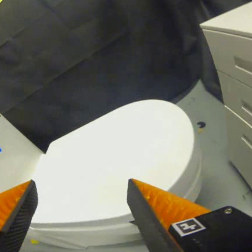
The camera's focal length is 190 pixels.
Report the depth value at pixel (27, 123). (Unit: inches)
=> 44.8 inches
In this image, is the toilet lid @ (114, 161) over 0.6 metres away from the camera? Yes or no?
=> No
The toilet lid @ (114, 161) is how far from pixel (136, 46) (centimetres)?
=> 93.7 centimetres
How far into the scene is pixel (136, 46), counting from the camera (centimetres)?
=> 106.3 centimetres
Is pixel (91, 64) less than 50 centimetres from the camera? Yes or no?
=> No
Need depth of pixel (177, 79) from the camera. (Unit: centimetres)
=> 128.3 centimetres
